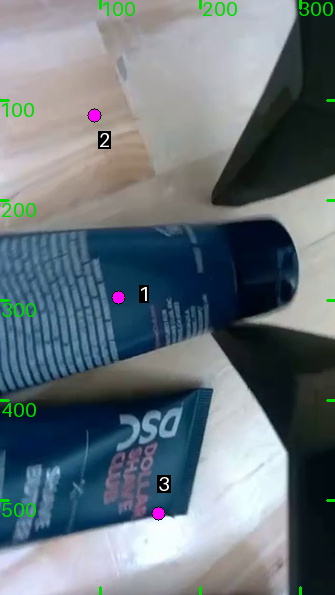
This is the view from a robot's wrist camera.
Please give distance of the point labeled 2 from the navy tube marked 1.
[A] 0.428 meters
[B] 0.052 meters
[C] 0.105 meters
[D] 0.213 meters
B
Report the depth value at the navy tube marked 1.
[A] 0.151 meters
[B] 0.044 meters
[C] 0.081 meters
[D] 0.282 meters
C
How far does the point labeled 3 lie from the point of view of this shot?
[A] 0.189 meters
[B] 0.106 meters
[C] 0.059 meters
B
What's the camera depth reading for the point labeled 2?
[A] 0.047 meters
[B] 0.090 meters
B
